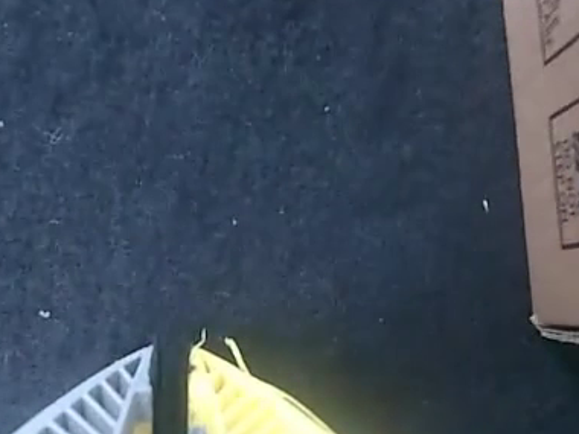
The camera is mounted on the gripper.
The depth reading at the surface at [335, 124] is 13.8 centimeters.
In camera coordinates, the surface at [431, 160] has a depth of 13.8 centimeters.
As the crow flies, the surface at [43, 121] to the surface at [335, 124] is 5.7 centimeters.
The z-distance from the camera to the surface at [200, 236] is 13.4 centimeters.
